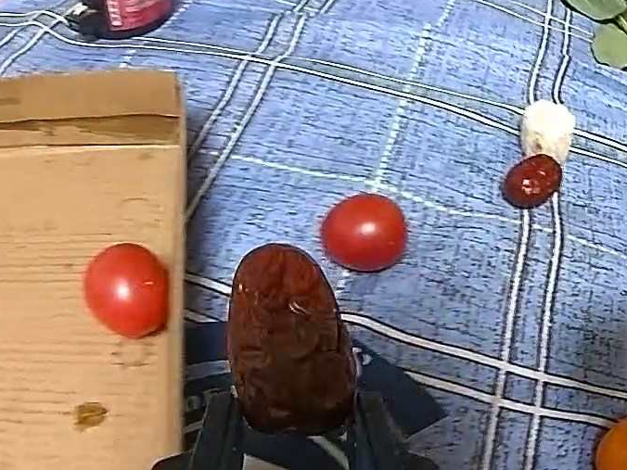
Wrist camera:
Q1. How much jaw opening does the dark red date @ 292,364 require (centimeters)? Just the number.
A1. 2.4

Q2. Camera distance of the dark red date @ 292,364 (centimeters)? Just the number.
A2. 11.0

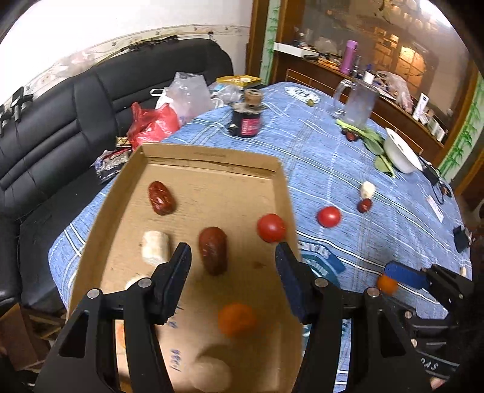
Q3. How much jaw opening does the tomato @ 271,227 require (centimeters)? Just the number.
A3. 3.2

Q4. Camera distance of the tomato @ 271,227 (centimeters)? Just the number.
A4. 19.5

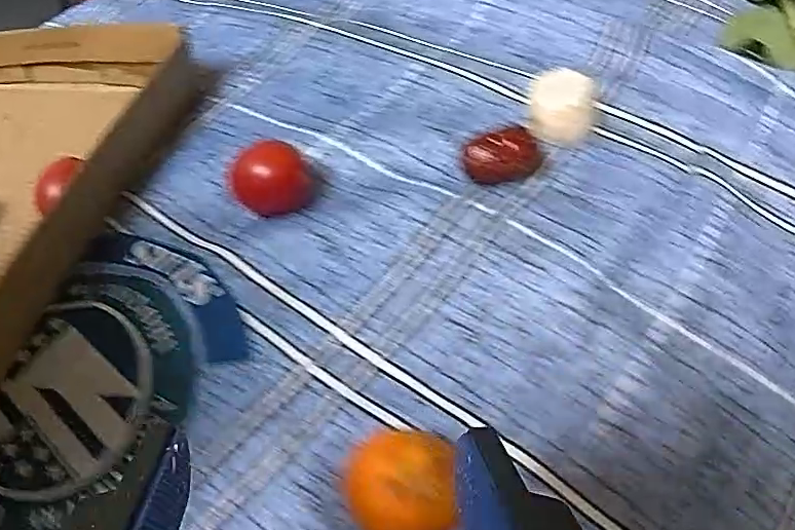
Q5. How much jaw opening does the red tomato @ 269,179 require (centimeters)? Just the number.
A5. 3.0

Q6. Camera distance of the red tomato @ 269,179 (centimeters)? Just the number.
A6. 23.5

